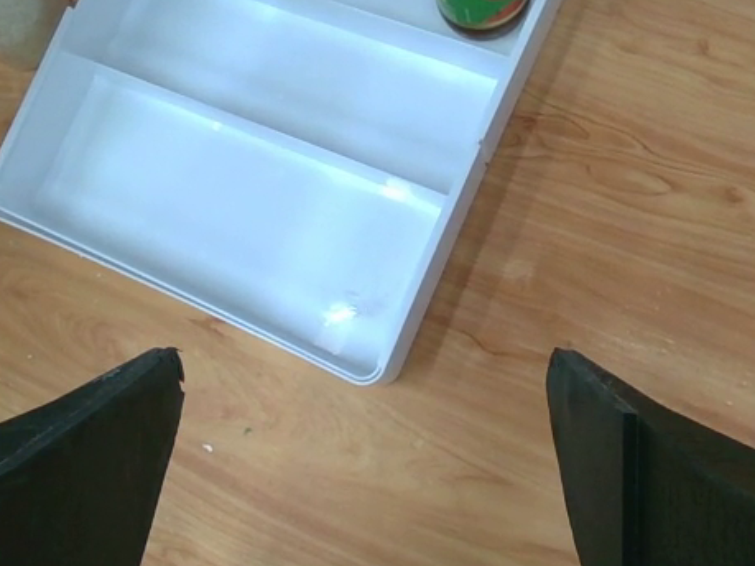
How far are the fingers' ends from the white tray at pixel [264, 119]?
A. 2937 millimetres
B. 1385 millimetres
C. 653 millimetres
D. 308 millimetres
D

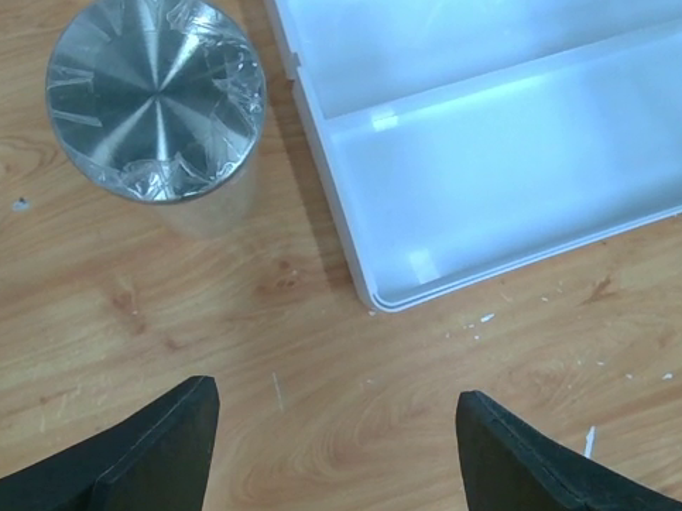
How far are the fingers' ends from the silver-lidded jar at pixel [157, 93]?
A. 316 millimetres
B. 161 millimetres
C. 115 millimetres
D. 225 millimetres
C

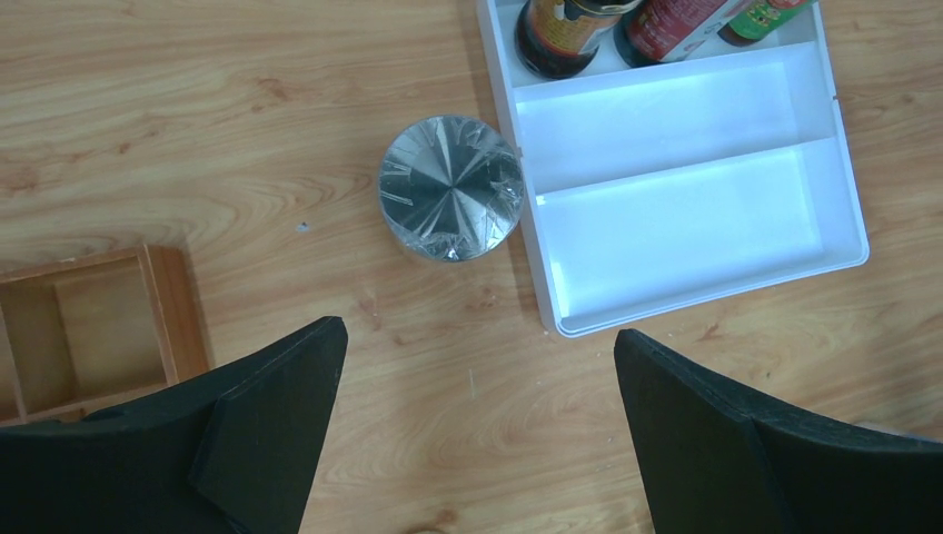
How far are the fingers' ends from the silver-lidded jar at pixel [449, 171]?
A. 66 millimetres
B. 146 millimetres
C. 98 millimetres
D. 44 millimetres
C

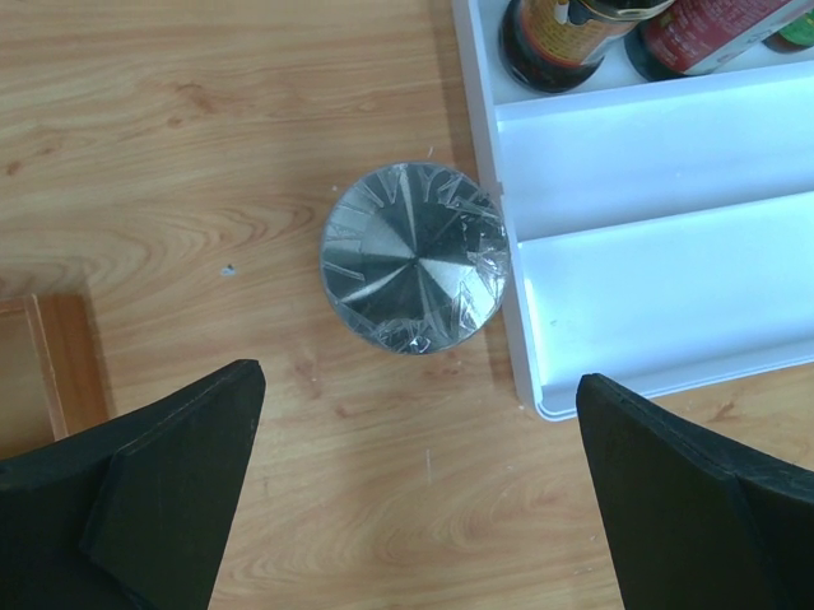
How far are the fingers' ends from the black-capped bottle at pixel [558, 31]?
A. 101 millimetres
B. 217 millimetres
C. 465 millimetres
B

